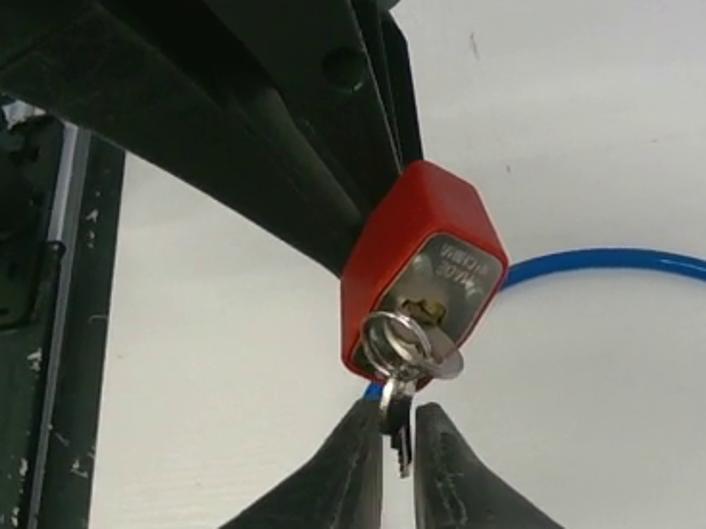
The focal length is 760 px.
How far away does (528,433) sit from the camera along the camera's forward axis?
1.401 ft

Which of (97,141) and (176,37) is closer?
(176,37)

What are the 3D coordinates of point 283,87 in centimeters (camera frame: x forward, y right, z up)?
(13.6, -1.2, 3.1)

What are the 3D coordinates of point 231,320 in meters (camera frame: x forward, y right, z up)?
(0.506, -0.080, -0.038)

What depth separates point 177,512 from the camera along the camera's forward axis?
0.435 metres

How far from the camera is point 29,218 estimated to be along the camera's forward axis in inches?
22.46

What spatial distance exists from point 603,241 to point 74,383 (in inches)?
14.32

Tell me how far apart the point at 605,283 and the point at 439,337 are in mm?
375

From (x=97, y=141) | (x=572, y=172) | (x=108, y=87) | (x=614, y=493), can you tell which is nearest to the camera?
(x=108, y=87)

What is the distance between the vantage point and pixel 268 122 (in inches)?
5.66

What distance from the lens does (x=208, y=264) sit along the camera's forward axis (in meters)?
0.536

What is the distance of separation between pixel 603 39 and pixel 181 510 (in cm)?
47.0

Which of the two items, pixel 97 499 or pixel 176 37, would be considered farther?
pixel 97 499

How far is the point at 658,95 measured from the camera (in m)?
0.559

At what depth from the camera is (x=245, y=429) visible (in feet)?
1.504

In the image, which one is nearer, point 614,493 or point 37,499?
point 614,493

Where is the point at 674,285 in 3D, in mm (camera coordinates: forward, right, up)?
(467, 204, -13)

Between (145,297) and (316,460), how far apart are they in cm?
44.1

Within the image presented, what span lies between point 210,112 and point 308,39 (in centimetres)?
2.1

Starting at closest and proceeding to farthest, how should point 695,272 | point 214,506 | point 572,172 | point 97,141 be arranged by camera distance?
point 214,506 < point 695,272 < point 572,172 < point 97,141

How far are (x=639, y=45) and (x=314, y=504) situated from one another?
1.925ft

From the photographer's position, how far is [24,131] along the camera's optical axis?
0.629 meters

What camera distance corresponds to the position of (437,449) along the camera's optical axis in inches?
4.43
